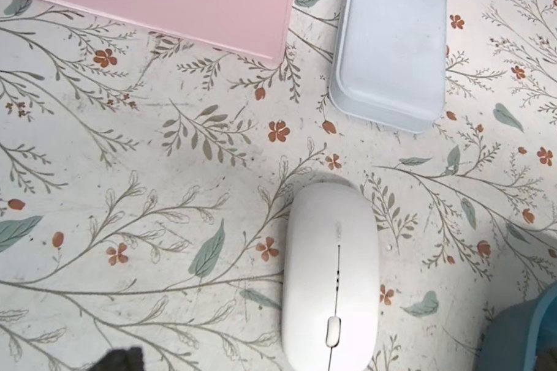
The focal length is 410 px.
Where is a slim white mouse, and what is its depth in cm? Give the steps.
Pixel: (329, 283)
Edge pixels: (283, 280), (380, 283)
Apparent size = √((380 − 283)² + (283 − 280)²) = 97 px
Actual size ≈ 5.8 cm
Distance from the camera = focal length × actual size / apparent size = 410 × 5.8 / 97 = 24.5 cm
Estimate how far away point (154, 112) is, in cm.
28.1
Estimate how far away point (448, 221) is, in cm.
31.1
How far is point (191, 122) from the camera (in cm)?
28.6
